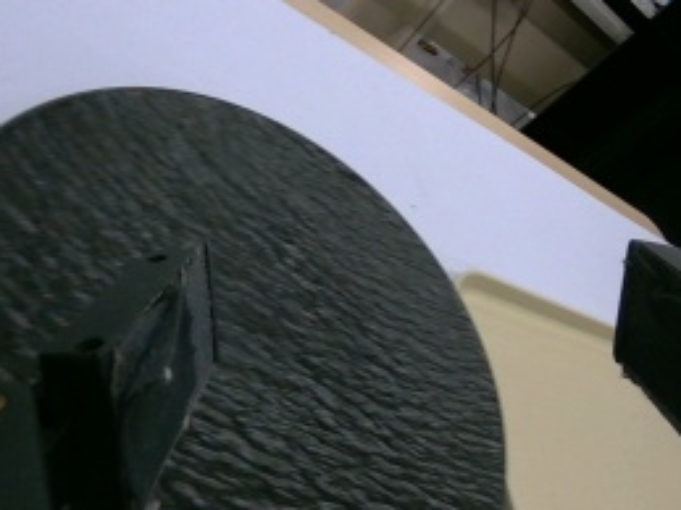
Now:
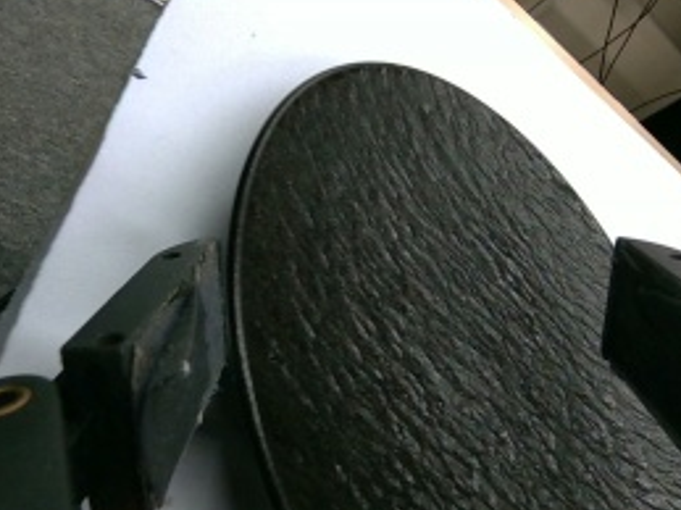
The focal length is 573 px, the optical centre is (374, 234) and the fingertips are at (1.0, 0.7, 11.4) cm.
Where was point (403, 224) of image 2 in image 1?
[159, 225]
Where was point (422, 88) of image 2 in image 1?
[178, 105]
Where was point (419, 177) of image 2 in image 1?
[180, 183]
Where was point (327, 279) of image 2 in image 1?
[51, 276]
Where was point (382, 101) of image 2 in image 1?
[129, 120]
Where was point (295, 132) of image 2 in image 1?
[13, 155]
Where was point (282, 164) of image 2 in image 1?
out of view
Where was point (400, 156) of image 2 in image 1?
[157, 166]
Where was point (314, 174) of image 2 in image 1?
[39, 190]
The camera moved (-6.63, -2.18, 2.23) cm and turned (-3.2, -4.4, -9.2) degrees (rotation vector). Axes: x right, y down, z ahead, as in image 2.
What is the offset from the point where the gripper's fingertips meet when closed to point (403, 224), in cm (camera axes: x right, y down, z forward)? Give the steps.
Same point in image 1: (159, 225)
Lens distortion: small
Corrected for the turn = (159, 225) rotated by (3.2, 4.4, 9.2) degrees = (214, 164)
Disparity in x = 214 - 403 = -189 px
Pixels from centre = 214 - 374 = -160 px
Depth = (focal length * move right - pixels from centre * move ahead) / disparity = (573 * (-6.63) - (-160) * 2.23) / (-189) = (-3798.99 - (-356.8)) / (-189) = -3442.19 / (-189) = 18.2 cm
Right of the camera = (x - centre x) * depth / focal length = (403 - 374) * 18.2 / 573 = 0.9 cm
Down from the camera = (y - centre y) * depth / focal length = (224 - 234) * 18.2 / 573 = -0.3 cm
From the fingertips = (right, down, depth) - fingertips = (0.9, -0.3, 18.2) - (1.0, 0.7, 11.4) = (-0.1, -1.0, 6.8) cm
Is that point where the fingertips would close? no
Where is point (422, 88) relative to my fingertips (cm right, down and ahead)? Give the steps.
Same point in image 1: (178, 105)
Lens distortion: small
Corrected for the turn = (178, 105) rotated by (3.2, 4.4, 9.2) degrees = (249, 48)
Disparity in x = 249 - 422 = -173 px
Pixels from centre = 249 - 374 = -125 px
Depth = (focal length * move right - pixels from centre * move ahead) / disparity = (573 * (-6.63) - (-125) * 2.23) / (-173) = (-3798.99 - (-278.75)) / (-173) = -3520.24 / (-173) = 20.3 cm
Right of the camera = (x - centre x) * depth / focal length = (422 - 374) * 20.3 / 573 = 1.7 cm
Down from the camera = (y - centre y) * depth / focal length = (88 - 234) * 20.3 / 573 = -5.2 cm
From the fingertips = (right, down, depth) - fingertips = (1.7, -5.2, 20.3) - (1.0, 0.7, 11.4) = (0.7, -5.9, 8.9) cm
Is that point where the fingertips would close? no
